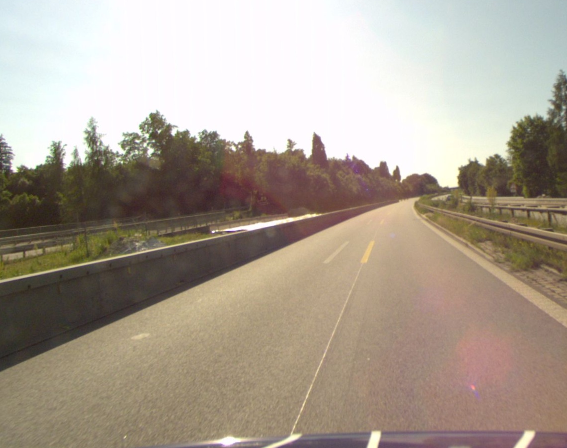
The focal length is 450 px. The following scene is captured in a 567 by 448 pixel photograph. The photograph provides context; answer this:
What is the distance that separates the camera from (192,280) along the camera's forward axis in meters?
10.0

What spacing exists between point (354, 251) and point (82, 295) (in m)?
9.21

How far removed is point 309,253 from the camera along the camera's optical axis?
14.7 metres

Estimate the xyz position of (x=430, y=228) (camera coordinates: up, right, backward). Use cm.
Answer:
(-26, 799, -2349)

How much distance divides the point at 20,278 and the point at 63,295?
8.80 meters

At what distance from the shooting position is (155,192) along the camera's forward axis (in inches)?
2456

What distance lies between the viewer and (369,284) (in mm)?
8961

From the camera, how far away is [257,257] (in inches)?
554

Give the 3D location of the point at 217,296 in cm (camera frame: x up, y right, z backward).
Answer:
(-131, -110, -870)

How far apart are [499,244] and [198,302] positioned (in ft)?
26.6

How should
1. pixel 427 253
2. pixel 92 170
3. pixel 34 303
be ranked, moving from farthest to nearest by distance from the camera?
pixel 92 170 → pixel 427 253 → pixel 34 303

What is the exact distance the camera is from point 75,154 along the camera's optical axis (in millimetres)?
53612

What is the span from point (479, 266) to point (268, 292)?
498cm

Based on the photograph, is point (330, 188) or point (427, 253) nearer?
point (427, 253)

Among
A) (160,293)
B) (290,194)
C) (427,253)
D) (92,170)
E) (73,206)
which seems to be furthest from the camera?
(290,194)

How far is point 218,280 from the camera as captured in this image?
1055 cm

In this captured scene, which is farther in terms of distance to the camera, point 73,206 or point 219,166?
point 219,166

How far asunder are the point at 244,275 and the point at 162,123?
65065mm

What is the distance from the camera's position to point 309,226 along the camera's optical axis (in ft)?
74.0

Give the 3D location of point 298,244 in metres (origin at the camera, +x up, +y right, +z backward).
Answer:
(-0.80, 0.71, -17.62)

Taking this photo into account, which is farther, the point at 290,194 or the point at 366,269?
the point at 290,194

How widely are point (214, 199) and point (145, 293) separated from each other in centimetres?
6902

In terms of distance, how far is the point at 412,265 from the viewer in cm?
1087
